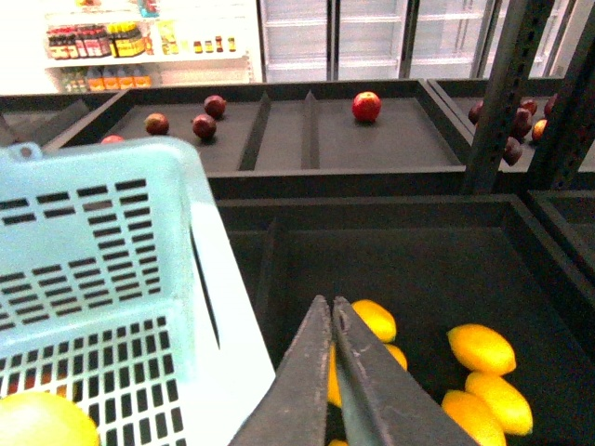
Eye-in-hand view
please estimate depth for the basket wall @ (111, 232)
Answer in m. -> Seen from the camera, the basket wall @ (111, 232) lies at a depth of 0.328 m.
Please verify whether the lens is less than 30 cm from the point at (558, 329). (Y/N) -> N.
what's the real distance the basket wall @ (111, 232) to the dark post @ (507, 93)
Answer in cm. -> Measured point to point, the basket wall @ (111, 232) and the dark post @ (507, 93) are 69.4 cm apart.
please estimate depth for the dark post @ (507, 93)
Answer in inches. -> Measured from the camera, the dark post @ (507, 93) is 26.4 in away.
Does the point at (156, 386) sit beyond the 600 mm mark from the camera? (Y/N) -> N.
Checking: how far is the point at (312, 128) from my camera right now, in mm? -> The estimated depth of the point at (312, 128) from the camera is 1136 mm.
